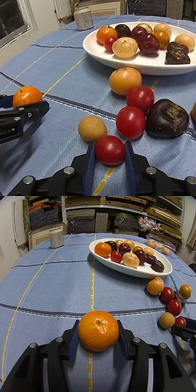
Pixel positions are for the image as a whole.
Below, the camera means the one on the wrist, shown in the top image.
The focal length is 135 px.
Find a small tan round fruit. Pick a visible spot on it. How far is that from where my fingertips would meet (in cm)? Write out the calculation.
Where the fingertips would meet: pixel (110, 148), depth ≈ 12.9 cm
Small tan round fruit: pixel (92, 128), depth ≈ 12.6 cm
Forward = object depth − fingertip depth = 12.6 − 12.9 = -0.3 cm
Right of the fingertips ≈ -1.7 cm
Down from the fingertips ≈ -2.1 cm
Straight-line distance = √(forward² + right² + down²) = √((-0.3)² + (-1.7)² + (-2.1)²) = 2.7 cm
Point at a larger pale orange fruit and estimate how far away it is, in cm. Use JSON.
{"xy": [125, 81], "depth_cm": 15.2}
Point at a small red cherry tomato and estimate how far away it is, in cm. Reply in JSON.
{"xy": [110, 150], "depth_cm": 10.8}
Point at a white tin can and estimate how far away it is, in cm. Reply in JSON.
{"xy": [84, 18], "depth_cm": 40.0}
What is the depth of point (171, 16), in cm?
95.7
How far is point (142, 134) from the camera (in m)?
0.138
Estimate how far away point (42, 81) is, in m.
0.236
